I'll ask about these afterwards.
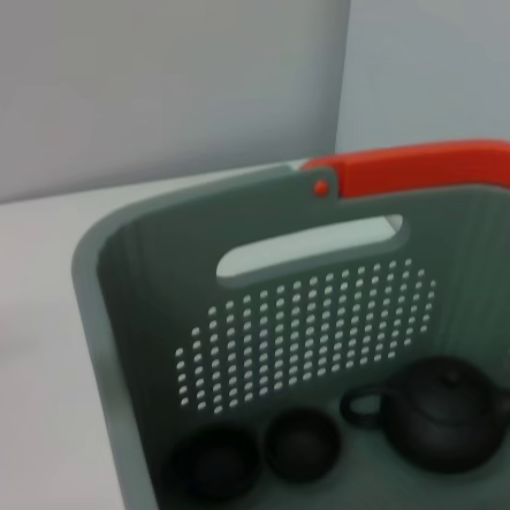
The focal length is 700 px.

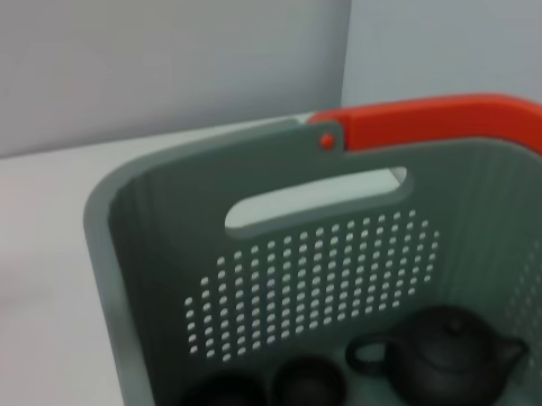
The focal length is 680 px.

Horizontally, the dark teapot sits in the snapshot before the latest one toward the right.
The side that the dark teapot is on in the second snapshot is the right.
